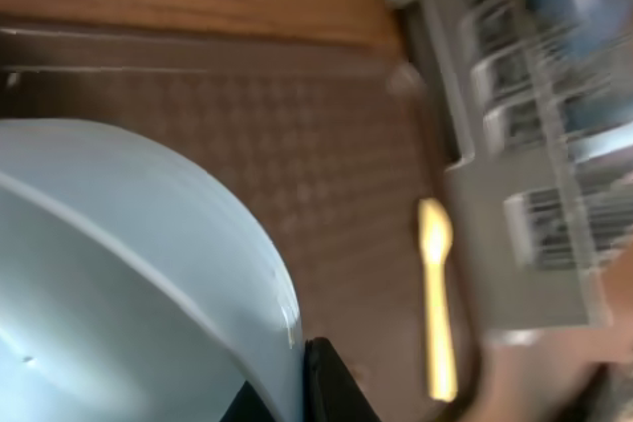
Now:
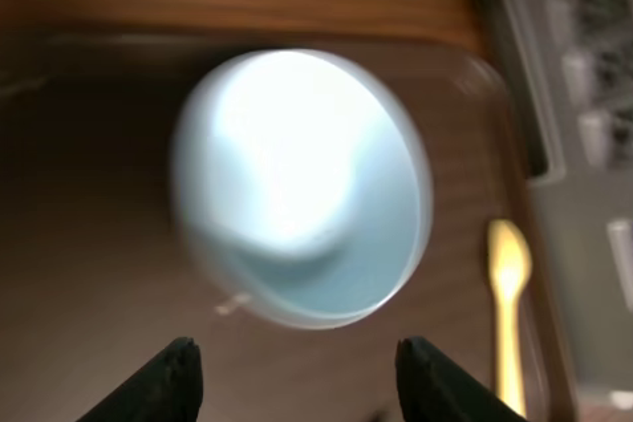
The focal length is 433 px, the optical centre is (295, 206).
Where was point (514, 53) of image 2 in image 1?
[431, 57]
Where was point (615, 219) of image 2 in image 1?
[511, 193]
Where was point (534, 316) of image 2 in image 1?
[455, 275]
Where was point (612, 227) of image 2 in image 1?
[509, 199]
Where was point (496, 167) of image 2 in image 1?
[420, 154]
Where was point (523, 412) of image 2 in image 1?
[449, 354]
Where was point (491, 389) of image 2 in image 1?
[424, 338]
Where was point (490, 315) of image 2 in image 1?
[421, 277]
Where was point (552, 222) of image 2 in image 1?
[465, 198]
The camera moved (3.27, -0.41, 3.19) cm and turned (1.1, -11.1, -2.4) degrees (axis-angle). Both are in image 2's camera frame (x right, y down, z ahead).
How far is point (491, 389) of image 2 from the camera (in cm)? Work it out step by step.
Match in image 1: (424, 338)
Lens distortion: small
Corrected for the turn = (424, 338) rotated by (-1.1, 11.1, 2.4) degrees = (517, 366)
Shift in x = 517 - 491 = 26 px
Pixels from centre = 517 - 295 = 222 px
Depth = (focal length × move right - pixels from centre × move ahead) / shift = (433 × 3.27 - 222 × 3.19) / 26 = (1415.91 - 708.18) / 26 = 707.73 / 26 = 27.2 cm
